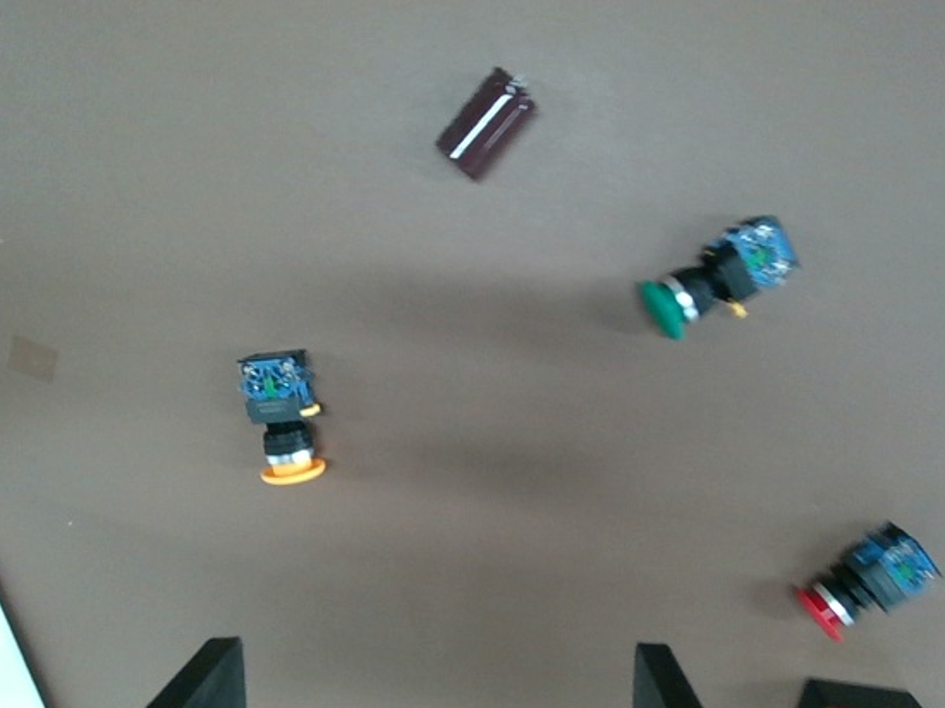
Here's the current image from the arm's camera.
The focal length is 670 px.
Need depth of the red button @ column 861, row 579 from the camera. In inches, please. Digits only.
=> 16.4
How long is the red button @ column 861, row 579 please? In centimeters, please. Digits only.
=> 7.9
